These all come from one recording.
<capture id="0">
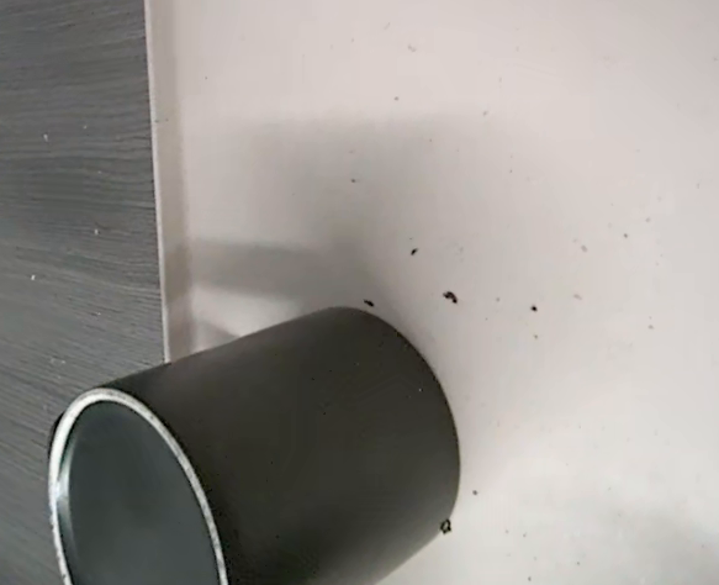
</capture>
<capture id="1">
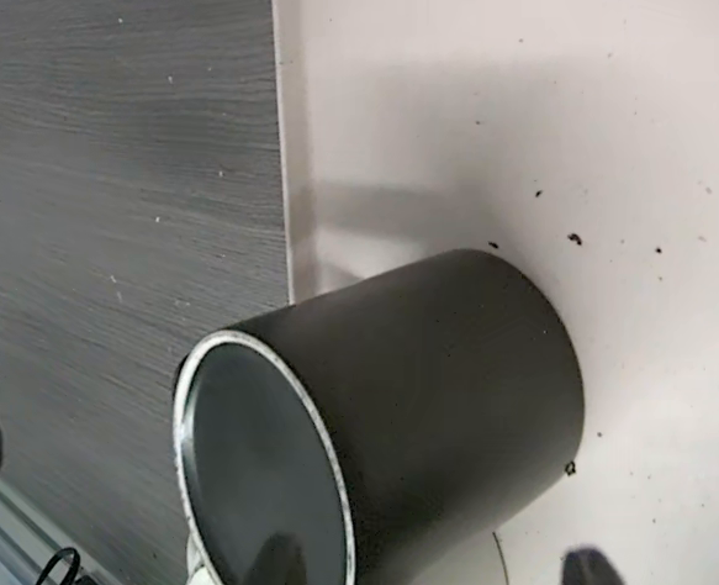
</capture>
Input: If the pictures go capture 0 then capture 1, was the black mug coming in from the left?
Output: yes
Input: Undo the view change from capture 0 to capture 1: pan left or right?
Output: right
